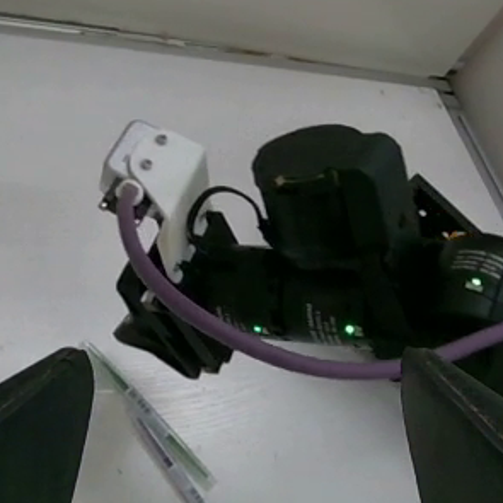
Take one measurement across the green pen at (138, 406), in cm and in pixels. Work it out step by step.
True span ≈ 15.1 cm
Opposite edges: (81, 344), (212, 486)
Span in pixels = √((212 - 81)² + (486 - 344)²) = 193 px
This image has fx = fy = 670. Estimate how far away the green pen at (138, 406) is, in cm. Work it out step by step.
Depth = focal length · true span / span in pixels = 670 · 15.1 / 193 = 52.4 cm
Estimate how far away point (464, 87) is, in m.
1.006
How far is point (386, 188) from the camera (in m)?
0.311
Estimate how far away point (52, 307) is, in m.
0.531
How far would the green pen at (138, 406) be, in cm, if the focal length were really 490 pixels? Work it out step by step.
Depth = focal length · true span / span in pixels = 490 · 15.1 / 193 = 38.3 cm
